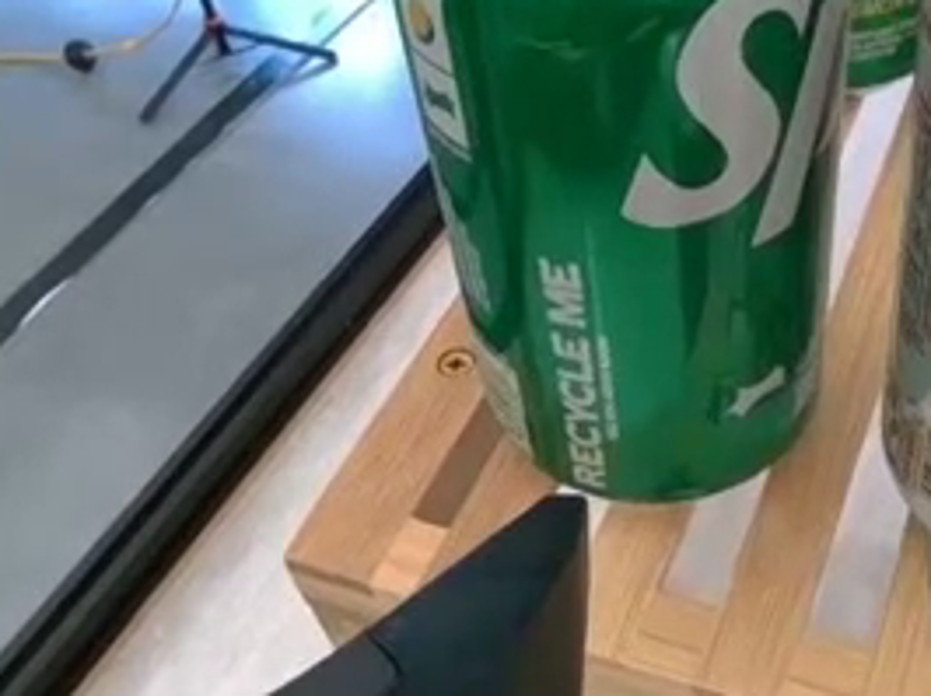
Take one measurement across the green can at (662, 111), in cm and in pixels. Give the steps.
Physical span ≈ 5.9 cm
Endpoints: (421, 111), (838, 111)
Span in the image = 838 − 421 = 417 px
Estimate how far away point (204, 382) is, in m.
1.705
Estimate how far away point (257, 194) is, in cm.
203.4
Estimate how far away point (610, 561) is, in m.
0.207
